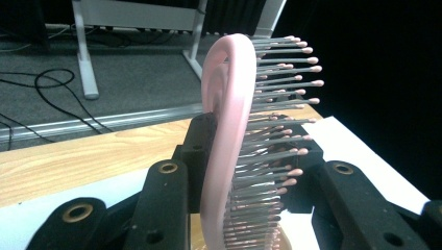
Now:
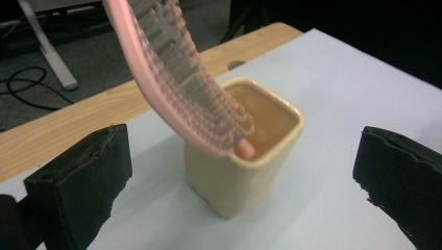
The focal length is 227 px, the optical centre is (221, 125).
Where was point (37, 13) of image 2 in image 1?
[86, 25]
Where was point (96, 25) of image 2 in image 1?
[134, 46]
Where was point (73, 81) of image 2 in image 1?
[95, 92]
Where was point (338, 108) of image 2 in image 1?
hidden
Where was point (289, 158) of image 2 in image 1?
out of view
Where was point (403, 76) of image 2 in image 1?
[415, 192]
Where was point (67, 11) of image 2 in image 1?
[113, 28]
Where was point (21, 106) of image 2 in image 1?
[39, 102]
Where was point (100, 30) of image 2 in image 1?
[136, 51]
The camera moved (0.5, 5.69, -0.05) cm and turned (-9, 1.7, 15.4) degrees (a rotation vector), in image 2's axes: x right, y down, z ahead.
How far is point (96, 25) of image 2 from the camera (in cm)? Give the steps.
In image 1: (134, 46)
Lens distortion: small
Corrected for the turn = (134, 46) rotated by (9, -1.7, -15.4) degrees = (96, 32)
Shift in y = 32 - 25 = 7 px, too small to triangulate
Estimated depth: about 162.1 cm
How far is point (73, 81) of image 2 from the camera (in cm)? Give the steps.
In image 1: (95, 92)
Lens distortion: small
Corrected for the turn = (95, 92) rotated by (9, -1.7, -15.4) degrees = (74, 92)
Shift in y = 92 - 81 = 11 px
Pixels from centre = 92 - 125 = -33 px
Depth = (focal length * move down - pixels from centre * move ahead) / shift = (227 * 5.69 - (-33) * (-0.05)) / 11 = (1291.63 - 1.65) / 11 = 1289.98 / 11 = 117.3 cm
